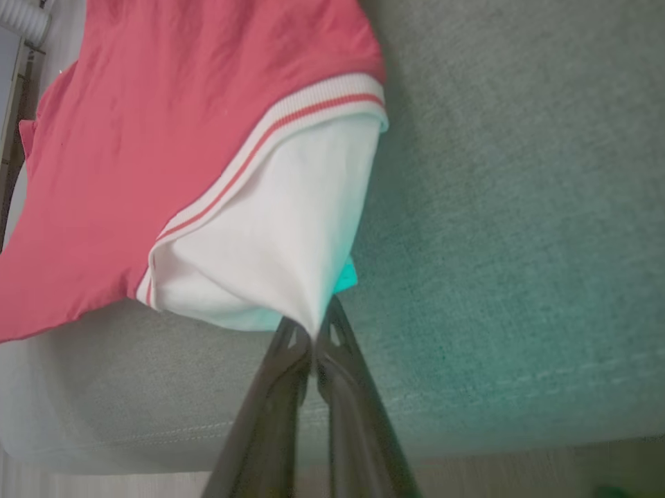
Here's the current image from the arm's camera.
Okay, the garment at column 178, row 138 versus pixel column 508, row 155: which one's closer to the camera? pixel column 508, row 155
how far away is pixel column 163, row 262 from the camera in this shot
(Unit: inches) 5.9
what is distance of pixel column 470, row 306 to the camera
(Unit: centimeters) 11.6
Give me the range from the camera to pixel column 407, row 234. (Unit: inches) 5.0
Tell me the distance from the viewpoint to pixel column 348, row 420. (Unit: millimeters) 62
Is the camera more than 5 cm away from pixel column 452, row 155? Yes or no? Yes.
